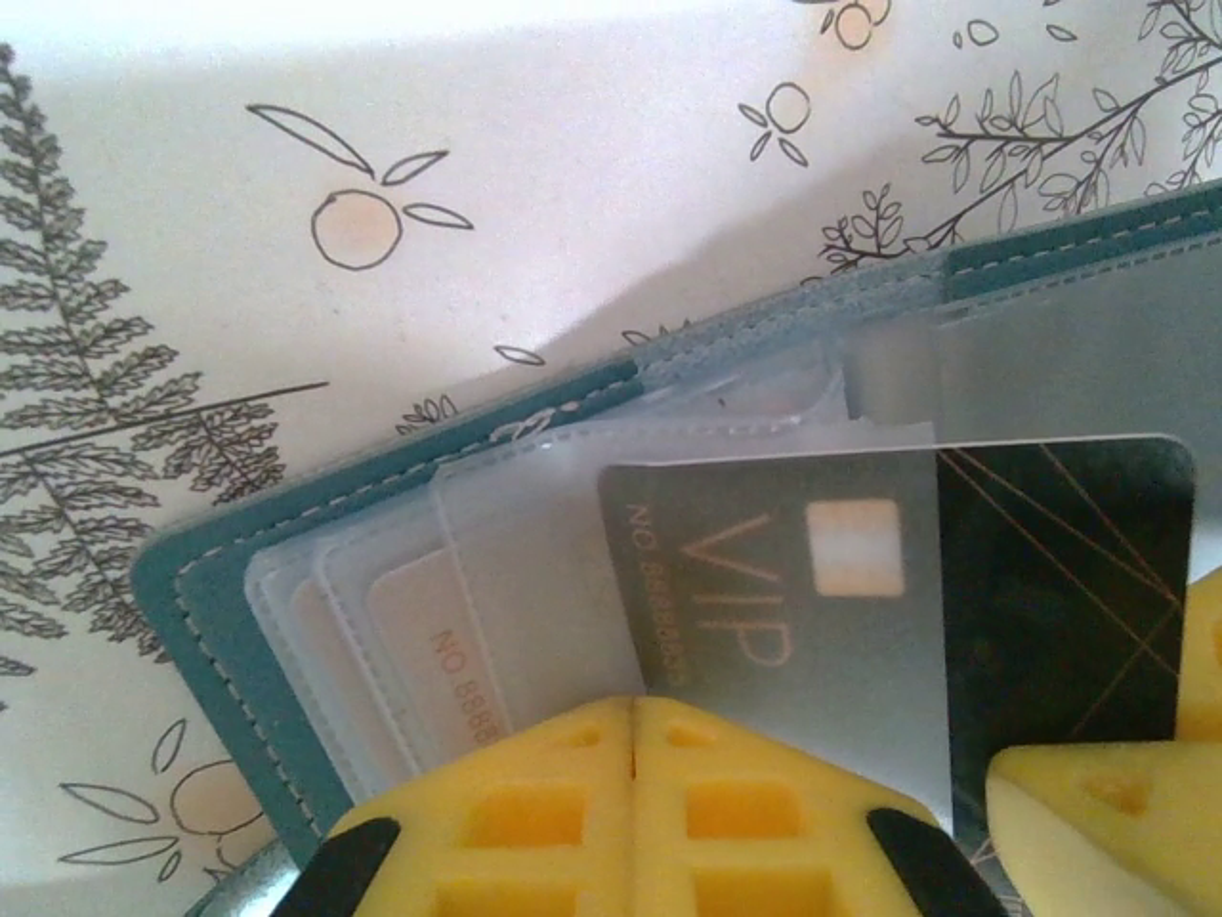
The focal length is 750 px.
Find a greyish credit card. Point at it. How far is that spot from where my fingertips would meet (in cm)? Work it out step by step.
Where the fingertips would meet: at (631, 732), depth ≈ 9.4 cm
Greyish credit card: at (909, 612), depth ≈ 8.0 cm
Ahead = object depth - fingertip depth = 8.0 - 9.4 = -1.4 cm
Right of the fingertips ≈ 3.0 cm
Down from the fingertips ≈ -1.8 cm
Distance = √(ahead² + right² + down²) = √((-1.4)² + 3.0² + (-1.8)²) = 3.8 cm
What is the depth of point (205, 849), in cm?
8.7
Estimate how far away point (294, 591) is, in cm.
7.8
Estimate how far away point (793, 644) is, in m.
0.085
